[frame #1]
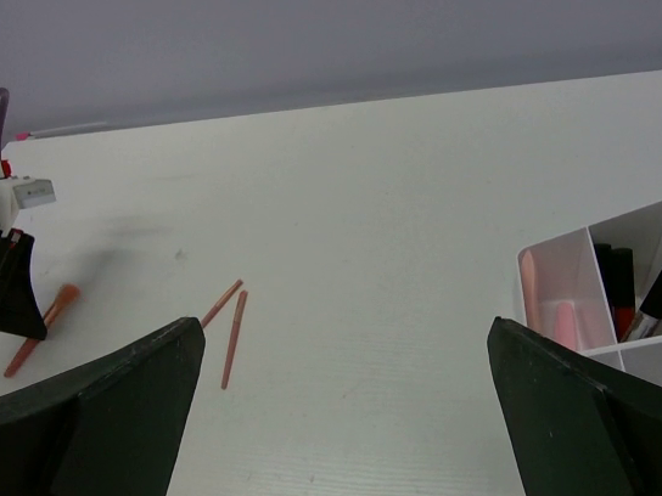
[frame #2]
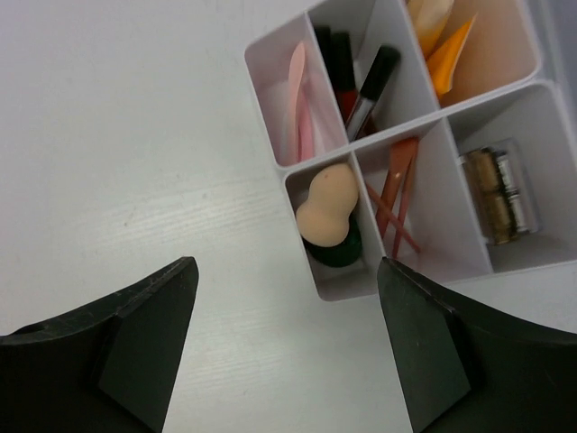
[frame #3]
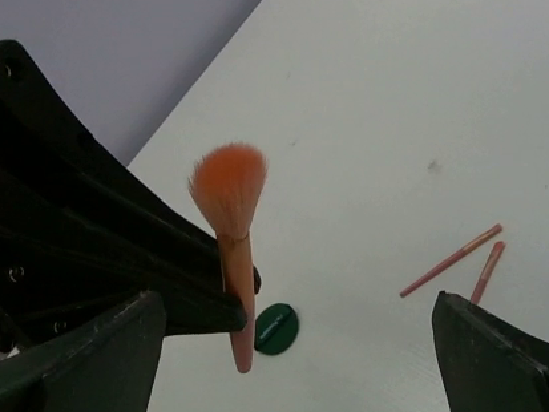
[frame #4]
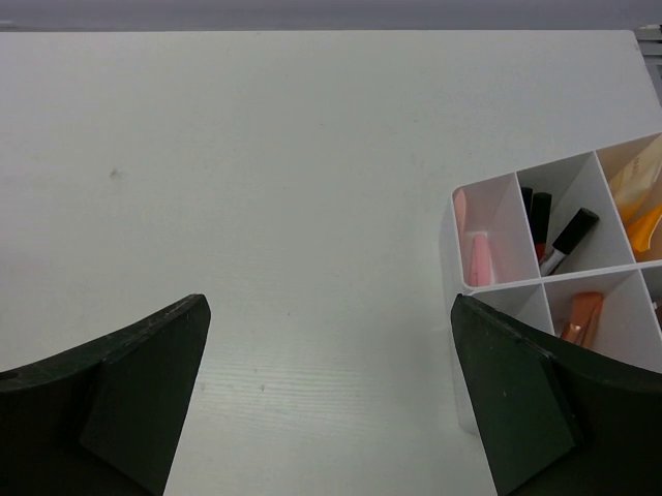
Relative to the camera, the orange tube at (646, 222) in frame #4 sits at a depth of 265 mm.
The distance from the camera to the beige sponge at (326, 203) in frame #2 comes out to 229 mm.
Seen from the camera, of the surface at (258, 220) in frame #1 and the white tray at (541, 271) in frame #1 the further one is the surface at (258, 220) in frame #1.
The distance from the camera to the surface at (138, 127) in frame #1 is 814 mm.
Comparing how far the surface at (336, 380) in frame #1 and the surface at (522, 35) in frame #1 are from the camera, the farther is the surface at (522, 35) in frame #1.
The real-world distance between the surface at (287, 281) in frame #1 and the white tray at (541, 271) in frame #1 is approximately 239 mm.
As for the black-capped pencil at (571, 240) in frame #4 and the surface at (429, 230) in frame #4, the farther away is the surface at (429, 230) in frame #4.
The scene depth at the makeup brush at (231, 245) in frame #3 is 166 mm.
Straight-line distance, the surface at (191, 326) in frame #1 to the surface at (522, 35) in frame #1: 581 mm.
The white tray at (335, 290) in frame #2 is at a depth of 258 mm.
